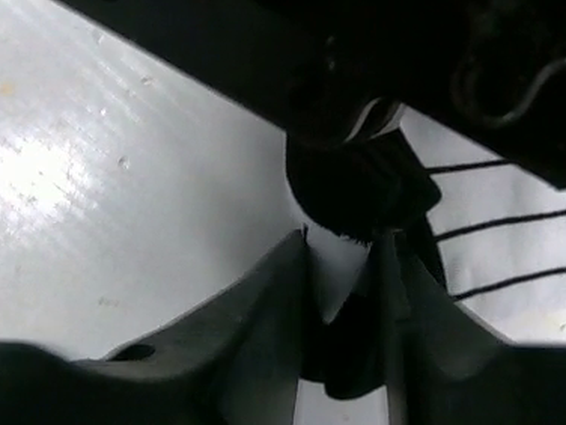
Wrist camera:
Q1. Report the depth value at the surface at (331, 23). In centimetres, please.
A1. About 4.8 cm.

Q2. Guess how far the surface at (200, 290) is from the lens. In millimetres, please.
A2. I'd say 154 mm.

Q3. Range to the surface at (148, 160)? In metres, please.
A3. It's roughly 0.146 m from the lens.

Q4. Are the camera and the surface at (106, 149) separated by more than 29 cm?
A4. nope

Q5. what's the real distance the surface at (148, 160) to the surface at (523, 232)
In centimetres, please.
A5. Best guess: 10.1 cm.

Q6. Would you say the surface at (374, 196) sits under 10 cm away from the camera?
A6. nope

